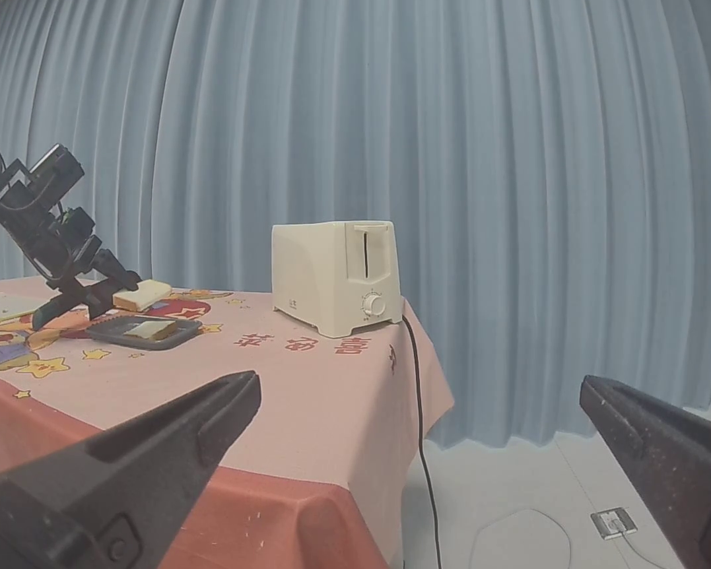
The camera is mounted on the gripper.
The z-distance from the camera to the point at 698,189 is 928 mm.
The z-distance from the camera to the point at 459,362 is 1281 mm.
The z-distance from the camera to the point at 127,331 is 460 mm.
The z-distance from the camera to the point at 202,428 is 90 mm.
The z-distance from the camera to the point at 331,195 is 1249 mm.
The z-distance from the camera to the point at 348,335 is 500 mm.
